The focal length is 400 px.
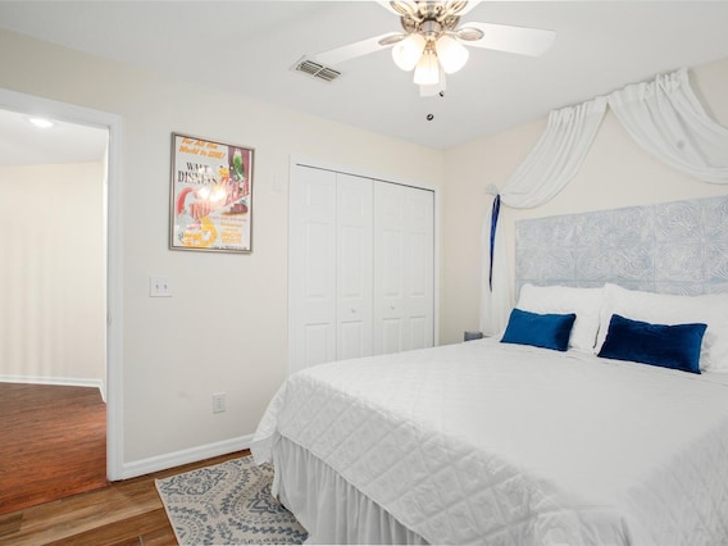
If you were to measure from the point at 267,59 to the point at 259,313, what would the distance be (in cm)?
168

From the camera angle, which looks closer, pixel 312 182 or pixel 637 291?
pixel 637 291

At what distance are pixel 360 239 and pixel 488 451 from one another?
2536 mm

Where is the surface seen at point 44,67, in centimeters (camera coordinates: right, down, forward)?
(-177, -114, 224)

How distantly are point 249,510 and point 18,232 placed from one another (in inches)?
184

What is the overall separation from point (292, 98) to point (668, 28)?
2293 mm

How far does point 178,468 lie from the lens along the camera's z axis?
101 inches

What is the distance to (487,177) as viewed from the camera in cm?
364

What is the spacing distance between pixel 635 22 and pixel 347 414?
2.40 meters

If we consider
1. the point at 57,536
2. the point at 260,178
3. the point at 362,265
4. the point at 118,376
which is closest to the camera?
the point at 57,536

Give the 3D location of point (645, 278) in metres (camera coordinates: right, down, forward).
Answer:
(1.88, 0.04, 2.61)

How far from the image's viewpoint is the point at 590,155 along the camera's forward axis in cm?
292

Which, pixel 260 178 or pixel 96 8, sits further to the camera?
pixel 260 178

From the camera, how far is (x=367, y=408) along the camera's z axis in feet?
5.19

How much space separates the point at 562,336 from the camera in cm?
255

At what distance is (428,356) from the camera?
2380mm

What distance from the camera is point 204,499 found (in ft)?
7.10

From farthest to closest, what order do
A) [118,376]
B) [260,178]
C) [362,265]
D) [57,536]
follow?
[362,265], [260,178], [118,376], [57,536]

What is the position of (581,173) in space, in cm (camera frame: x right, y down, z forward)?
(165, -75, 297)

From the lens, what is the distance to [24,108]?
7.21 feet

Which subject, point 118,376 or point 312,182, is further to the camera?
point 312,182

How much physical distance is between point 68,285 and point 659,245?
19.0 ft

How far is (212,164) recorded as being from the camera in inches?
108
